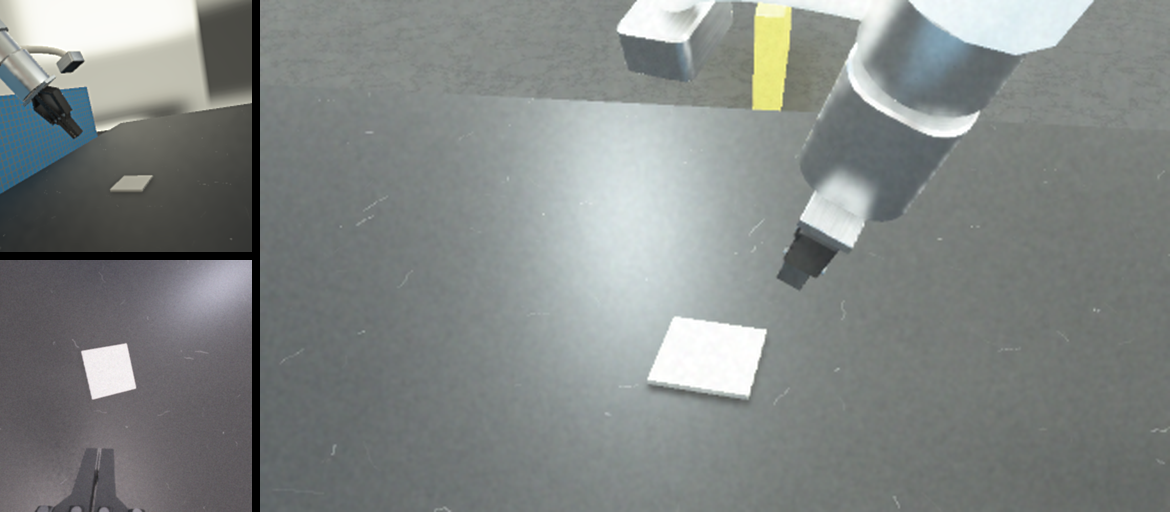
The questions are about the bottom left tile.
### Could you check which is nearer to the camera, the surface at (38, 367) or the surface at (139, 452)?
The surface at (38, 367)

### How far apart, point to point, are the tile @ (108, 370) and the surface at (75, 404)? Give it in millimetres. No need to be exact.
Around 65 millimeters

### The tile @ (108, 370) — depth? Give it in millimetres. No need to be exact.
Around 249 millimeters

